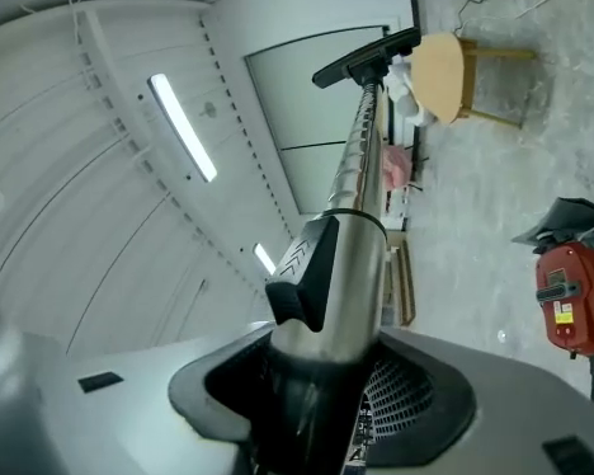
Query: the depth at point (315,116)? Answer in metres.
Result: 2.86m
Query: Find the distance between point (185,212) and the camera. Answer in metres.
Result: 2.15m
Query: Say the depth of point (170,292). Answer in metres.
Result: 1.92m
Query: Tell me whether point (472,278) is closer to the camera than point (221,310).
Result: yes
Query: Less than 6m from the camera: is that where point (268,120) is?
Result: yes
Query: How far do you reckon point (185,212) is from point (170,292)? Answer in metres.
Result: 0.93m
Query: Find the distance between point (141,235) and the camera. Answer in metres.
Result: 1.63m
